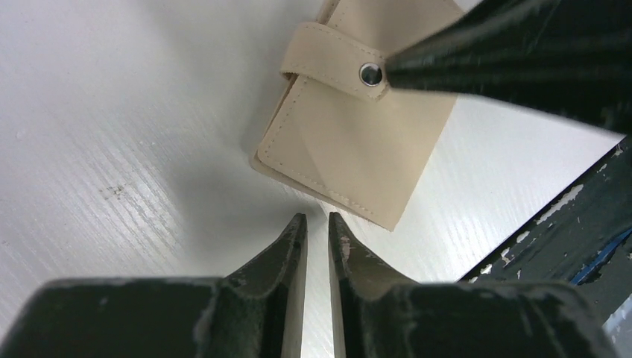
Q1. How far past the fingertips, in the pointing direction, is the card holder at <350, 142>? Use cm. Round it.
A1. 2 centimeters.

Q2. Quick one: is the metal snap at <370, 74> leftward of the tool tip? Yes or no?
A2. No.

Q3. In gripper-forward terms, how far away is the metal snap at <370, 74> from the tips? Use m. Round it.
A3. 0.03 meters.

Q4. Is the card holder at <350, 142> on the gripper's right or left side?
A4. Right.

